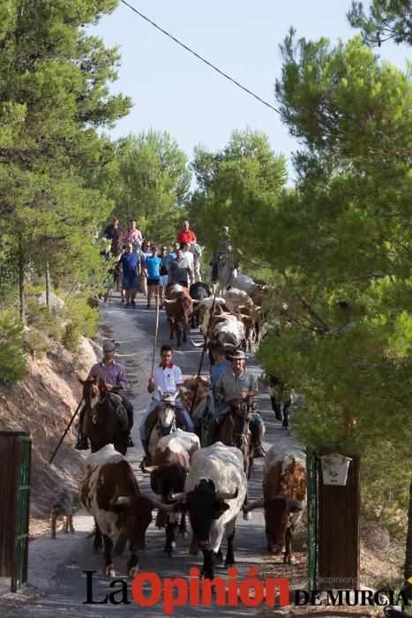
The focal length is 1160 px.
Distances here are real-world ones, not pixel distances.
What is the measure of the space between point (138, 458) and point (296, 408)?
12.2m

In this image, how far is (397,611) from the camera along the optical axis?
11.9 metres

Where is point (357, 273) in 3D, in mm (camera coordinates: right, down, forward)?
(1747, -411, 13352)

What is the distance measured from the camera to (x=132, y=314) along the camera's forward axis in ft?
133

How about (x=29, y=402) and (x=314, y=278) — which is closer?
(x=314, y=278)

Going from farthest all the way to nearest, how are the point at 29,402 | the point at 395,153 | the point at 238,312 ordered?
the point at 238,312 → the point at 29,402 → the point at 395,153

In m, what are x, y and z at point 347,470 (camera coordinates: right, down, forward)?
(1.71, 1.95, 14.02)

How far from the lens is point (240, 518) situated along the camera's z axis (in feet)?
66.4

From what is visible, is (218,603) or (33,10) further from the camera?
(33,10)

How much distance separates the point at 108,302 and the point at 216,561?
27798 mm

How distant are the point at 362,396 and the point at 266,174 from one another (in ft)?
178

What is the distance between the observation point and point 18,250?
93.0 feet

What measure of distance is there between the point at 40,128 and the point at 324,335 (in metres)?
16.0

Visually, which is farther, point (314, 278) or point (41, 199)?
point (41, 199)

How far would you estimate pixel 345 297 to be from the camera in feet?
46.2

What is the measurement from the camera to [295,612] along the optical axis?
545 inches

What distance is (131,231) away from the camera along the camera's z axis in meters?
43.1

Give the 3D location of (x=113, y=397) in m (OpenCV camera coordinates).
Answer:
(-1.50, 1.43, 18.75)

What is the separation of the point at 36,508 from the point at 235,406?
5.98 m

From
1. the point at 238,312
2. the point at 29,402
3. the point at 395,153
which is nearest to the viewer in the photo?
the point at 395,153

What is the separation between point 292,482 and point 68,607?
4515mm

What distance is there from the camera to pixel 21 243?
2808 cm

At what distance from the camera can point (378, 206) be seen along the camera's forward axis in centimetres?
1327
